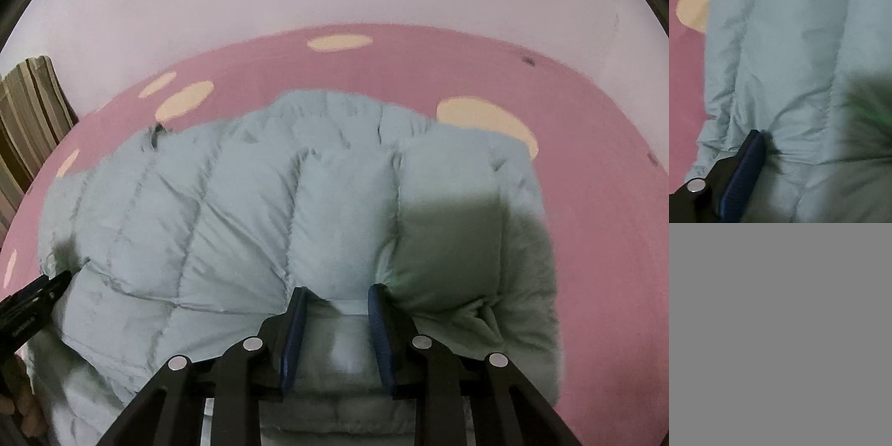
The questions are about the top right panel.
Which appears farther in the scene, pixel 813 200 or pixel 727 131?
pixel 727 131

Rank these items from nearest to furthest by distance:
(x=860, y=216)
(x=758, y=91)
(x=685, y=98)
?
(x=860, y=216) < (x=758, y=91) < (x=685, y=98)

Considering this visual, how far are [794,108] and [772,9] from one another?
5.7 cm

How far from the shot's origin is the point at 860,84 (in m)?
0.111

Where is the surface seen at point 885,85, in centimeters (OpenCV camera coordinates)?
(4.7, -1.1, 11.0)

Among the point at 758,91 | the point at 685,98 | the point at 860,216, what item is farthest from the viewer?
the point at 685,98

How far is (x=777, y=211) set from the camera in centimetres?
10.5

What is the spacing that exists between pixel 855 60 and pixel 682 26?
155 mm

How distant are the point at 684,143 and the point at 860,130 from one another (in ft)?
0.341

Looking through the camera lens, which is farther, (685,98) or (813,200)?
(685,98)

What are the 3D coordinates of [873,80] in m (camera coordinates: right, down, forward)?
(0.042, -0.014, 0.111)

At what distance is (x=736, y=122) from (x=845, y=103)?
0.053m

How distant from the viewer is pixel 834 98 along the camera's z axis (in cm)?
11.3

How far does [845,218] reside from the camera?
0.318ft

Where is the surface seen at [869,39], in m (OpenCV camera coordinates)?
(0.043, -0.035, 0.117)

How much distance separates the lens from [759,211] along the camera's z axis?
0.347ft

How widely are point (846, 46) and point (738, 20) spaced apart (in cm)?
6.3

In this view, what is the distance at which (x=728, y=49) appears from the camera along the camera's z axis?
136 millimetres

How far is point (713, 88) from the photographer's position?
0.135m

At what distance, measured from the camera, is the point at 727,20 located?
140 millimetres

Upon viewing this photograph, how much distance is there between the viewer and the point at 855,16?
122 millimetres

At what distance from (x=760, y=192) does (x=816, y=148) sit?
3.2 centimetres

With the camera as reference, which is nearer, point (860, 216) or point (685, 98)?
point (860, 216)
